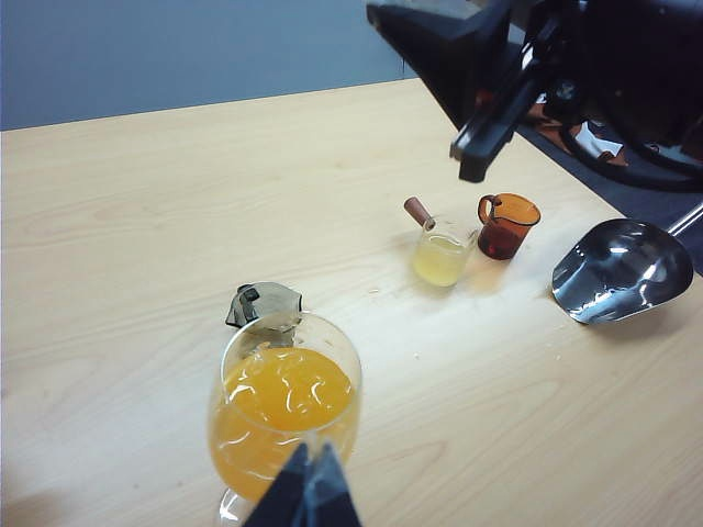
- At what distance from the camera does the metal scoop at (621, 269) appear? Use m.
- ~0.606 meters
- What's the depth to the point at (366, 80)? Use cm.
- ~87.1 centimeters
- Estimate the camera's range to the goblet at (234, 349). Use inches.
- ~10.2 inches
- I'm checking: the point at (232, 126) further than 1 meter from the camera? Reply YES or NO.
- NO
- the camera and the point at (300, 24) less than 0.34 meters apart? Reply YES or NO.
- NO
